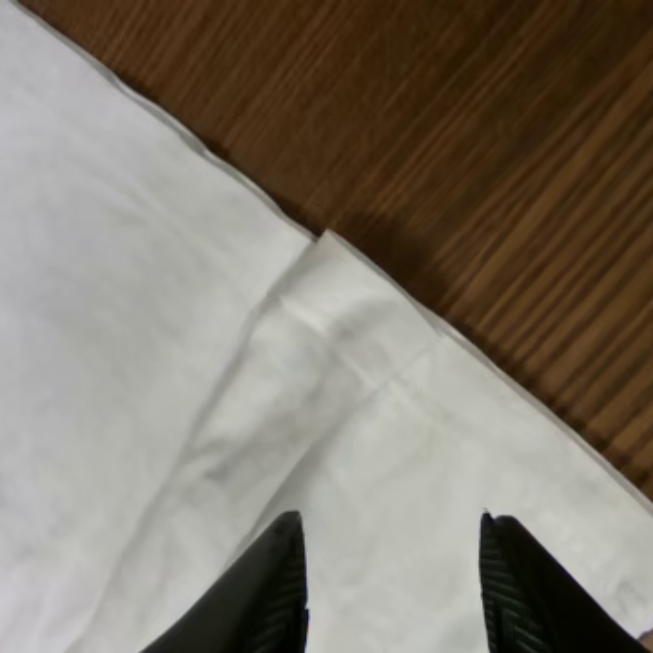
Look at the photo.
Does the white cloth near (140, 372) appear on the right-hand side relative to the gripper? nope
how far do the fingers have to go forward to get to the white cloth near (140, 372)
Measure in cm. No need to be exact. 11
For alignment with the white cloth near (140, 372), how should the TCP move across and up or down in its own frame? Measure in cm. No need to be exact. left: 9, down: 3
